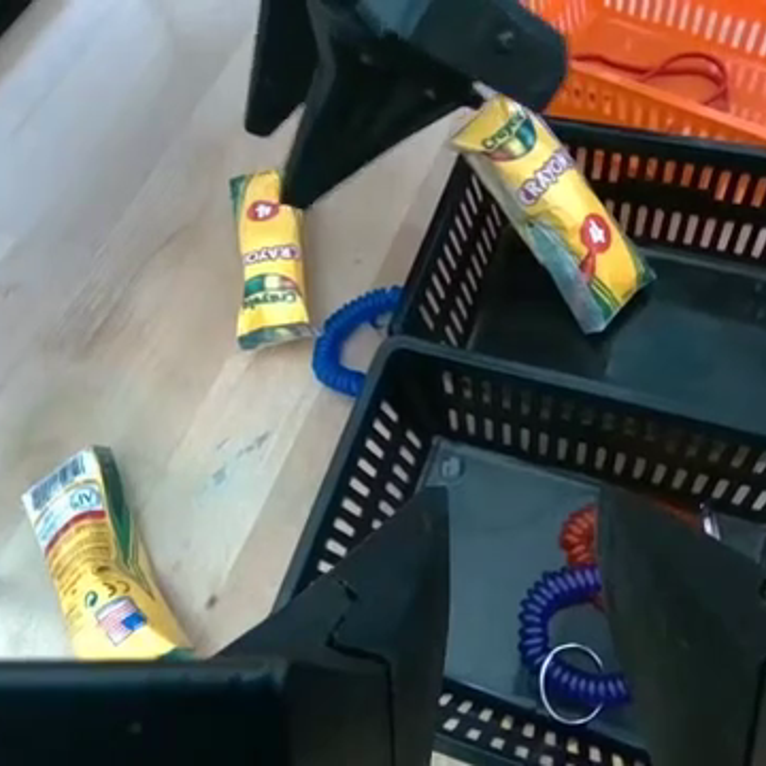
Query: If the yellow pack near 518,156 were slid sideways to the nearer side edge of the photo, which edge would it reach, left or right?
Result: Right
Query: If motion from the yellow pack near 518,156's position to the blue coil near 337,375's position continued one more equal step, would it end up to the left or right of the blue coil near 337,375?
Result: Left
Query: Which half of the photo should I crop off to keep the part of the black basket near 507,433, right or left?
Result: Left
